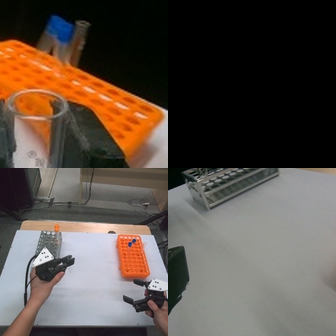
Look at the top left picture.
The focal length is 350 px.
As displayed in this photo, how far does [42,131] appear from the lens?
0.092 meters

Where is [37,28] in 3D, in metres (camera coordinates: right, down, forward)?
(-0.185, -0.221, 1.405)

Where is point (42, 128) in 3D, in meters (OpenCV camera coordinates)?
(-0.011, 0.012, 0.092)

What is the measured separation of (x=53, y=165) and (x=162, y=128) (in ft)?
1.455

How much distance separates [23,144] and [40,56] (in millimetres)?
417

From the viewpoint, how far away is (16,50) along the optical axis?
50.2 cm

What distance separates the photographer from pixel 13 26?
1479mm

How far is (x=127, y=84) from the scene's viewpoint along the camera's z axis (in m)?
1.211

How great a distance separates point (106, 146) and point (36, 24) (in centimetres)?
136.2

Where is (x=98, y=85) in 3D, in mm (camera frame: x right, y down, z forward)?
(17, 3, 475)

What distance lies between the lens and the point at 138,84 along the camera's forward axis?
46.58 inches

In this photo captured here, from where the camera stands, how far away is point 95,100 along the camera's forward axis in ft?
1.410

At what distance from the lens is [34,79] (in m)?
0.433

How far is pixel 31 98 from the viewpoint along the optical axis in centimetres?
10.1

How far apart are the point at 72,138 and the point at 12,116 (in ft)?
0.056

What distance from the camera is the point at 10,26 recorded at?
1.493 m
